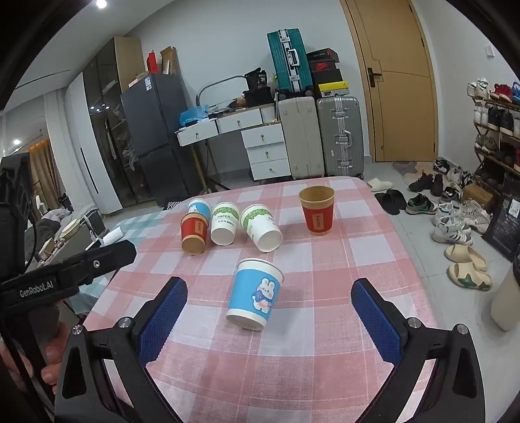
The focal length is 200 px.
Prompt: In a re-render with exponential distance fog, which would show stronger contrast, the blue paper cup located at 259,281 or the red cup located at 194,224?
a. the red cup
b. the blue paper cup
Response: b

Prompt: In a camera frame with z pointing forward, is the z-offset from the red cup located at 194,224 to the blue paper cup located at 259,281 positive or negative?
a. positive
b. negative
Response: b

